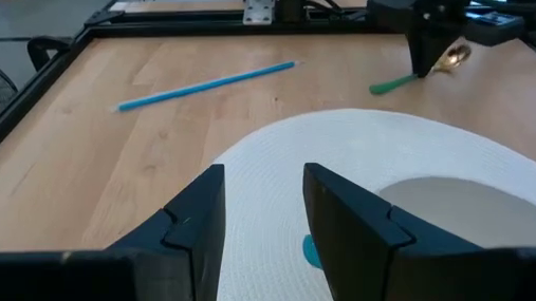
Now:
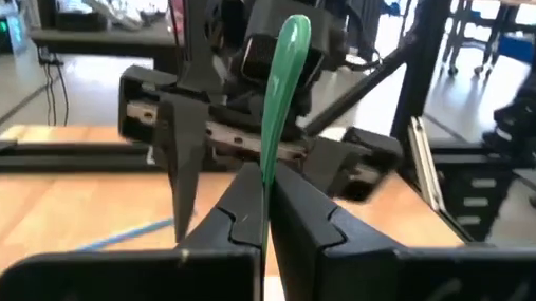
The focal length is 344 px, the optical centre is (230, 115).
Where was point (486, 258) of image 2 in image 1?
on the gripper
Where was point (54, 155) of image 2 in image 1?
[158, 22]
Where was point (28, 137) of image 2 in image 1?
[132, 9]
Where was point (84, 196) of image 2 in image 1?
[190, 53]
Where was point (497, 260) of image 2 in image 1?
on the gripper
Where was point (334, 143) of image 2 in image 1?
moved
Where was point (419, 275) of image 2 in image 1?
on the gripper
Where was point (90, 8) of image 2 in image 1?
out of view
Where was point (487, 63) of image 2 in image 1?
out of view
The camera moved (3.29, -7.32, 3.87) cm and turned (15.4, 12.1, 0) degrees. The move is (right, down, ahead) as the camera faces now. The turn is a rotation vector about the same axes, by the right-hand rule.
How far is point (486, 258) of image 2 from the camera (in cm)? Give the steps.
Same point in image 1: it moves with the camera, so can't triangulate
Depth ~ 3.5 cm
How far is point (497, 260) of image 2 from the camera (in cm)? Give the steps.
Same point in image 1: it moves with the camera, so can't triangulate
Depth ~ 3.5 cm
